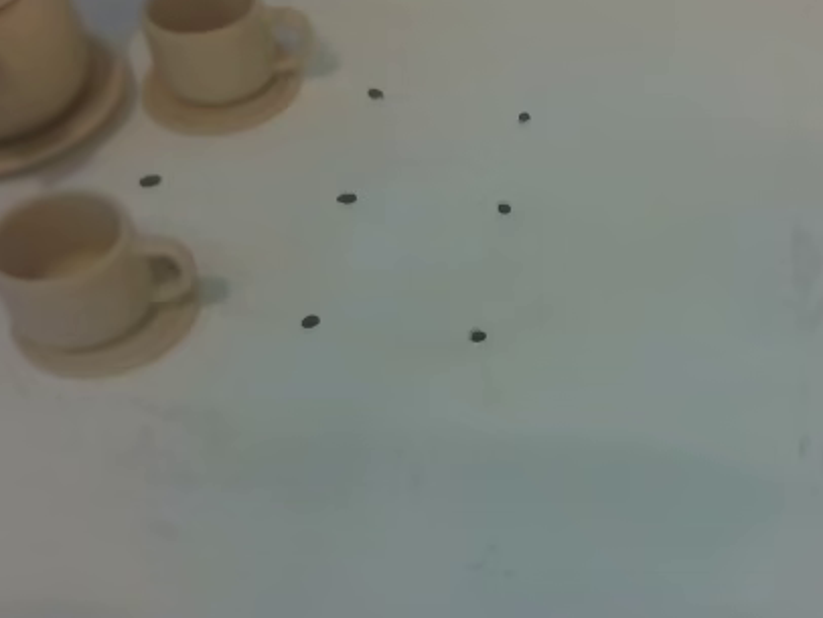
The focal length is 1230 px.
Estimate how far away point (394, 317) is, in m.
0.47
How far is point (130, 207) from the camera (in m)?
0.51
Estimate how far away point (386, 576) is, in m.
0.40
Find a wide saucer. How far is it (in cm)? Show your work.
Location: (171, 321)
Edges: (33, 364), (190, 325)
Span in pixels = sqrt((190 - 33)**2 + (364 - 325)**2) = 162 px
Actual span ~ 5.7 cm
Distance = focal length * actual span / span in pixels = 1230 * 5.7 / 162 = 43.3 cm
